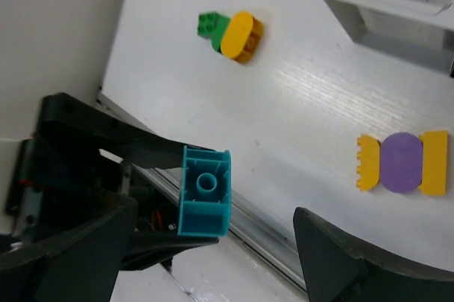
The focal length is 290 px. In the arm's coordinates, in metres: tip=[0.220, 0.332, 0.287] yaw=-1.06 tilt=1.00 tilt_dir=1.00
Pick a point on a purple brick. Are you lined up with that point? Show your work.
Purple brick: pixel (402, 162)
Where the gripper would land, going straight down: (345, 186)
Offset right in the image ≈ 0.063 m
Offset up in the image ≈ 0.029 m
Image right, in the arm's axes = (cos(yaw), sin(yaw)) = (cos(-1.06), sin(-1.06)) = (0.489, -0.872)
Image up, in the arm's axes = (-sin(yaw), cos(yaw)) = (0.872, 0.489)
Move = offset right · image right + offset up · image up = 0.063 · (0.489, -0.872) + 0.029 · (0.872, 0.489) = (0.056, -0.041) m
New position = tip + move = (0.220, 0.332) + (0.056, -0.041) = (0.276, 0.291) m
Distance to move = √(0.056² + (-0.041)²) = 0.069 m
Lined up (within 0.02 m)? 0.069 ≥ 0.02, so no
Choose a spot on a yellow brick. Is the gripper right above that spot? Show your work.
Yellow brick: pixel (242, 36)
Where the gripper would land, going straight down: (345, 186)
Offset right in the image ≈ -0.123 m
Offset up in the image ≈ 0.201 m
Image right, in the arm's axes = (cos(yaw), sin(yaw)) = (cos(-1.06), sin(-1.06)) = (0.489, -0.872)
Image up, in the arm's axes = (-sin(yaw), cos(yaw)) = (0.872, 0.489)
Move = offset right · image right + offset up · image up = -0.123 · (0.489, -0.872) + 0.201 · (0.872, 0.489) = (0.115, 0.206) m
New position = tip + move = (0.220, 0.332) + (0.115, 0.206) = (0.335, 0.538) m
Distance to move = √(0.115² + 0.206²) = 0.236 m
Lined up (within 0.02 m)? 0.236 ≥ 0.02, so no
